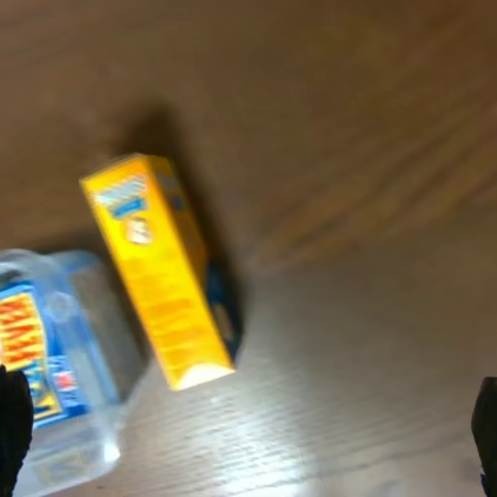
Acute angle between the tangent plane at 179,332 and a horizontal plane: 1 degree
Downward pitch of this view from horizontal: 81 degrees
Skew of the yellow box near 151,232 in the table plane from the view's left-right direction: 68 degrees
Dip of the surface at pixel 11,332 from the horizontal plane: 0 degrees
